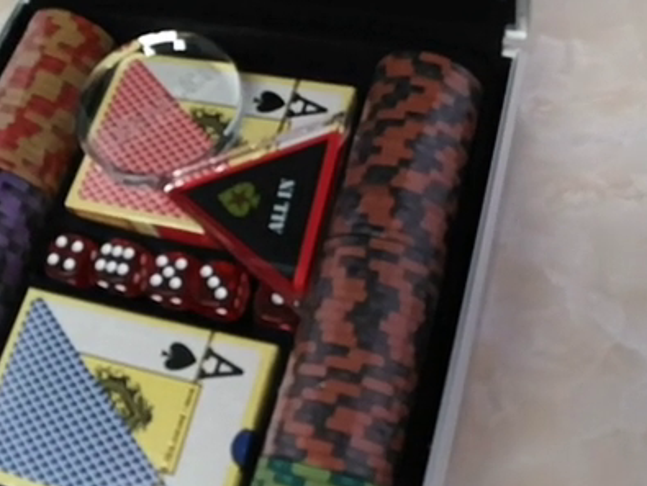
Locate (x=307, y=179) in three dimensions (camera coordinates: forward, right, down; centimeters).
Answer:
(27.2, -0.5, -2.1)

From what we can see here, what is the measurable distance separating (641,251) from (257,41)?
0.506ft

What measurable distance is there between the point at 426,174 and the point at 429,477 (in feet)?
0.297

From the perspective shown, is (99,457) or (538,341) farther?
(538,341)

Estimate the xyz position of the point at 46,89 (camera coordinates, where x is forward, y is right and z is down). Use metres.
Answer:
(0.293, -0.100, -0.055)

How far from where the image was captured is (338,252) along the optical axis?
0.248 meters

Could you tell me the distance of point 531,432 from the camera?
257 millimetres

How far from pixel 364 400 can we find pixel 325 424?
13 mm

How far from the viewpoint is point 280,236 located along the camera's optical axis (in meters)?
0.266

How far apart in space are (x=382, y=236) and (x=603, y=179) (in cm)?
9.7

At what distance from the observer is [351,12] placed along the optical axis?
0.288 metres

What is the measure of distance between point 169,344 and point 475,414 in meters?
0.100

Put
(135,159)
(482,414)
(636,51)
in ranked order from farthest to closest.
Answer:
(636,51), (135,159), (482,414)

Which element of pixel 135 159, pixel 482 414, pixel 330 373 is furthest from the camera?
pixel 135 159

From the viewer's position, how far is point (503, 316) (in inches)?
10.82

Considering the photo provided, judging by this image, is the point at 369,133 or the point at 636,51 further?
the point at 636,51

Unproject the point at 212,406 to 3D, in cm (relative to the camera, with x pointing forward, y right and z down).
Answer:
(25.0, -3.4, 4.9)

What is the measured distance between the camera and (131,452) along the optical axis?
0.247 m

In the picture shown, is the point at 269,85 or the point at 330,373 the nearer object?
the point at 330,373

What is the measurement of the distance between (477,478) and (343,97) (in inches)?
5.35

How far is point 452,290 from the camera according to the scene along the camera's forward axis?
250 mm

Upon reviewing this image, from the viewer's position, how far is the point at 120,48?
1.010ft

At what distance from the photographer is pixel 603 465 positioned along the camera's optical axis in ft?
0.817
